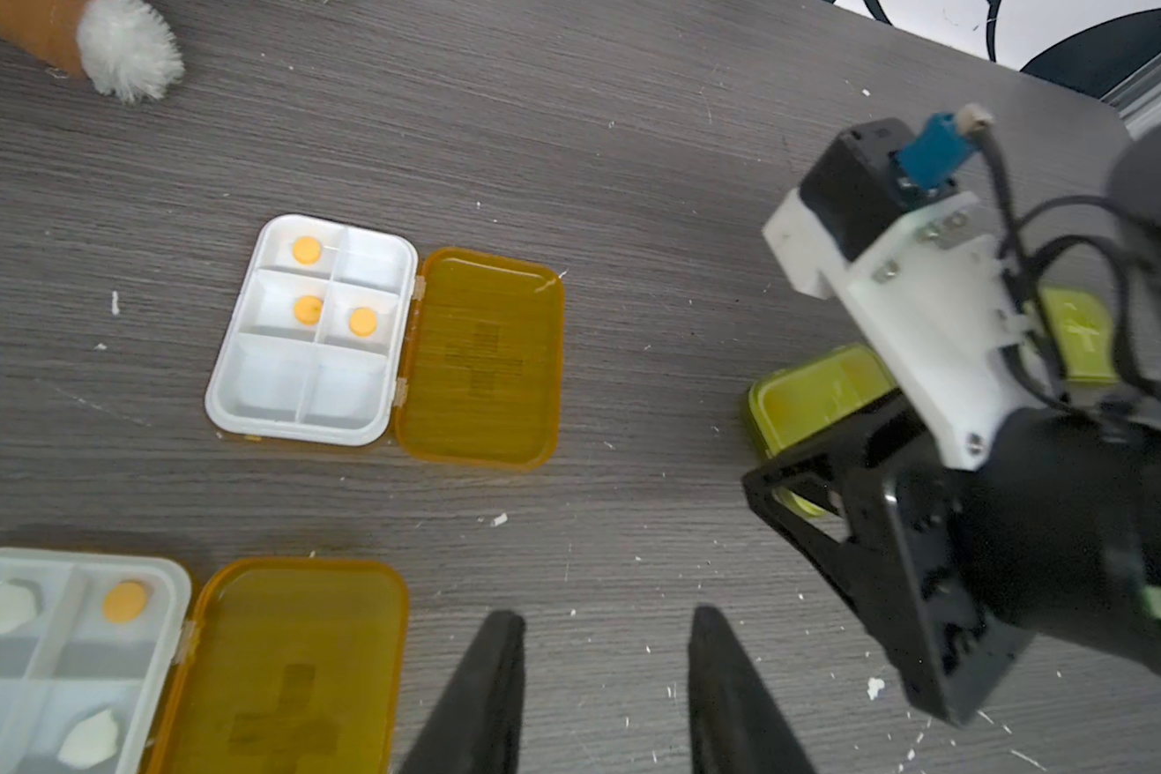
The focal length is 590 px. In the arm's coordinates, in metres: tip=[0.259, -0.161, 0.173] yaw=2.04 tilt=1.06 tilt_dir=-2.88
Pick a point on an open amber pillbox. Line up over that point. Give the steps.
Open amber pillbox: at (145, 718)
Going straight down, the gripper lands at: (442, 678)
Gap right in the image ≈ -0.091 m
Gap up in the image ≈ -0.011 m
Image right, in the arm's axes = (cos(yaw), sin(yaw)) = (cos(2.04), sin(2.04)) = (-0.452, 0.892)
Image up, in the arm's axes = (-sin(yaw), cos(yaw)) = (-0.892, -0.452)
Move = gap right × image right + gap up × image up = -0.091 × (-0.452, 0.892) + (-0.011) × (-0.892, -0.452) = (0.051, -0.076) m
Goal = tip + move = (0.259, -0.161) + (0.051, -0.076) = (0.310, -0.237) m
Length of the move = √(0.051² + (-0.076)²) = 0.092 m
Lined up to begin with (within 0.02 m)? 0.092 ≥ 0.02, so no
